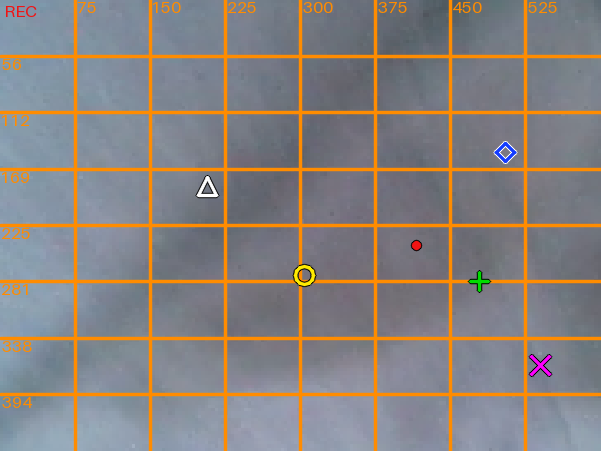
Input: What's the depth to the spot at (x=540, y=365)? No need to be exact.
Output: The camera sees the spot at (x=540, y=365) at a depth of 5 inches.
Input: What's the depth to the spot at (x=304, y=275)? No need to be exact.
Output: The z-distance from the camera to the spot at (x=304, y=275) is 5 inches.
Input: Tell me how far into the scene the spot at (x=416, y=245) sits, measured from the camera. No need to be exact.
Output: The spot at (x=416, y=245) is at a depth of 4 inches.
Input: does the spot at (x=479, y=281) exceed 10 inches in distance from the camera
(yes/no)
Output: No
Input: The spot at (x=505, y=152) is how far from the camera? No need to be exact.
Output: From where the picture was taken, the spot at (x=505, y=152) is about 4 inches away.
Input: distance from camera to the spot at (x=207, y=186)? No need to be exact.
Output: The z-distance from the camera to the spot at (x=207, y=186) is 5 inches.
